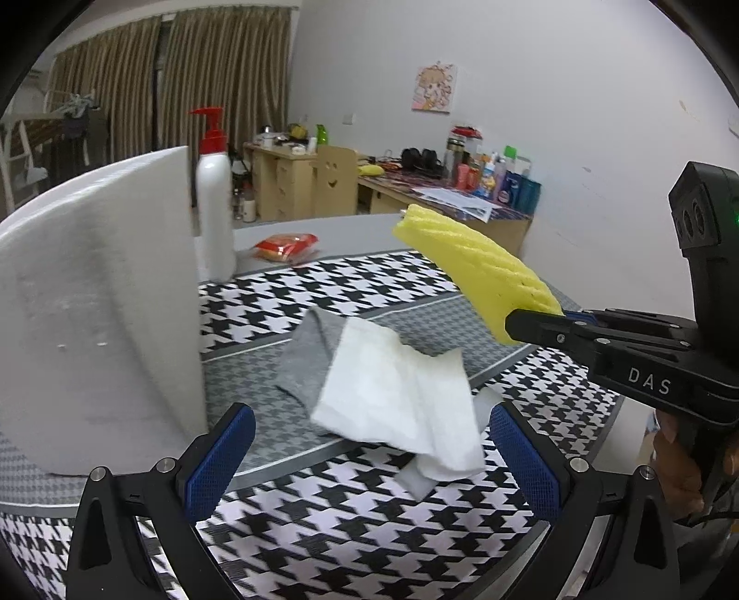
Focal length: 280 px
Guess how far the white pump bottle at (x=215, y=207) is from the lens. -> 24.3 cm
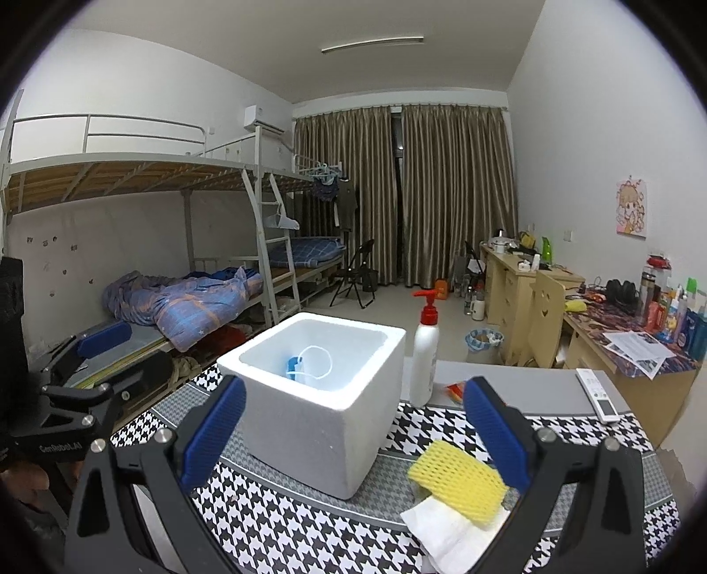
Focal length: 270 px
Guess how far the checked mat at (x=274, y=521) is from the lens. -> 22.6 cm
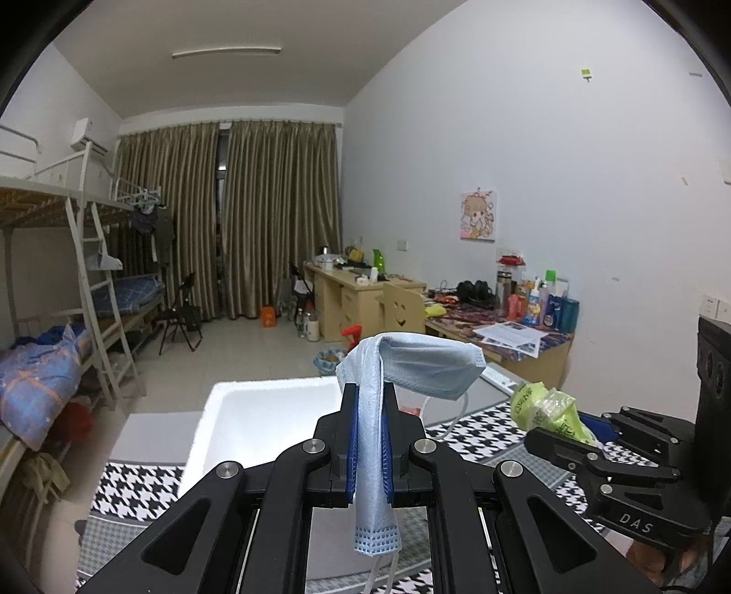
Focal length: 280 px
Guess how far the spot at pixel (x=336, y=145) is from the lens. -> 350.8 cm
